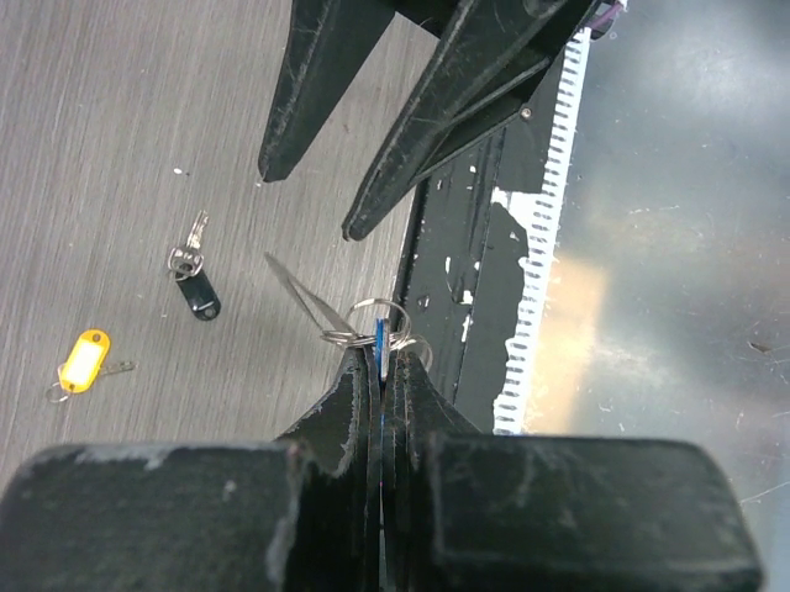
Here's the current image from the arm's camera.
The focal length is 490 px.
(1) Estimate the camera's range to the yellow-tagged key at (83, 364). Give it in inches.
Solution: 14.1 inches
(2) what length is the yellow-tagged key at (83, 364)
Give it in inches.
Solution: 2.0 inches
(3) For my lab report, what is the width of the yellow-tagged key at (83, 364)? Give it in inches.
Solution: 0.9 inches
